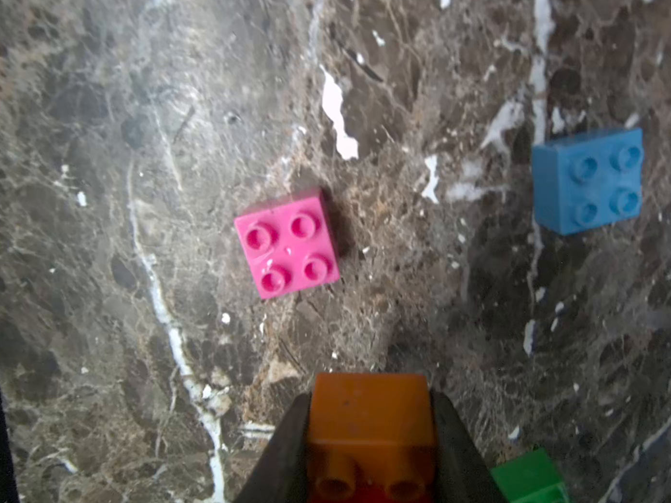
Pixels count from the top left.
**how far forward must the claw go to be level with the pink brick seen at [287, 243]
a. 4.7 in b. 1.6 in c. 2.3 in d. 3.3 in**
b

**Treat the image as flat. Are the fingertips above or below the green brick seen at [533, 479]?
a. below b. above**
b

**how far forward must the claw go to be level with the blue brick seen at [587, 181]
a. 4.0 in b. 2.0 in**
b

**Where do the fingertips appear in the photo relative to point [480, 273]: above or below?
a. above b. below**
b

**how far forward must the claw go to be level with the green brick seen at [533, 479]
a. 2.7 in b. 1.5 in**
b

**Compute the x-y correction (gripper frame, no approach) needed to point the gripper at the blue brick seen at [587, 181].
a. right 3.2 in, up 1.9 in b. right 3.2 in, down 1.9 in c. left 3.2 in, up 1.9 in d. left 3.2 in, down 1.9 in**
a

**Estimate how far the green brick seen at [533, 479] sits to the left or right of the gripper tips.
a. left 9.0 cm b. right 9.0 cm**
b

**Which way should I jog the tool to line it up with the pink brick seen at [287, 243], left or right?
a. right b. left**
b

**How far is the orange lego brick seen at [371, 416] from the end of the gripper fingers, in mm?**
17 mm

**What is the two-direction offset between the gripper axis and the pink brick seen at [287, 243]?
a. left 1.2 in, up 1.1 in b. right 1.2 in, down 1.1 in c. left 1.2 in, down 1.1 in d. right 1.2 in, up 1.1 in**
a

